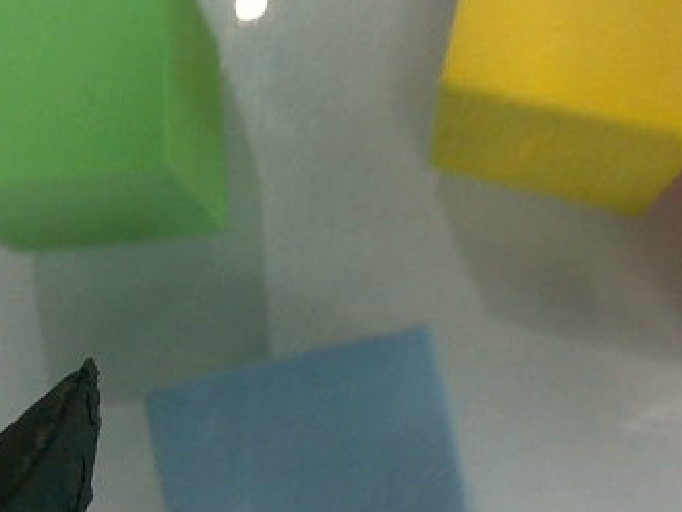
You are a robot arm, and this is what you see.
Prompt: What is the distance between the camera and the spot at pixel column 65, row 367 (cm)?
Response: Approximately 24 centimetres.

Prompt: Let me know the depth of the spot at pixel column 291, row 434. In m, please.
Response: 0.16 metres.

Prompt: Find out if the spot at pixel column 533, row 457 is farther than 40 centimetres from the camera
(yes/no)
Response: No

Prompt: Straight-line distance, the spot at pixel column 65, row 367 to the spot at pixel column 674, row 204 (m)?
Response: Roughly 0.18 metres in a straight line.

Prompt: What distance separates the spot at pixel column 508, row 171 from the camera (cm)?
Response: Depth: 23 centimetres.

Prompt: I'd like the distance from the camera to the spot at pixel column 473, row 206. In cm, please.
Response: Its depth is about 24 centimetres.

